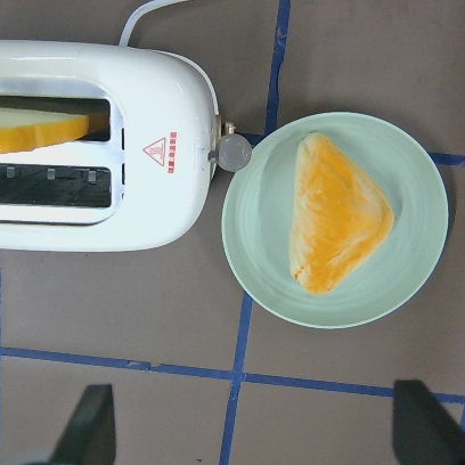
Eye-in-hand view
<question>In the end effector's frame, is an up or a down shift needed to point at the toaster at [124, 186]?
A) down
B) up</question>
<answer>B) up</answer>
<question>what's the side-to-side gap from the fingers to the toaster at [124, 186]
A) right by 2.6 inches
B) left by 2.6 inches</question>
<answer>B) left by 2.6 inches</answer>
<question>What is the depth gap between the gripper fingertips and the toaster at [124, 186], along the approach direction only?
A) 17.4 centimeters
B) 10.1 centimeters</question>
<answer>A) 17.4 centimeters</answer>
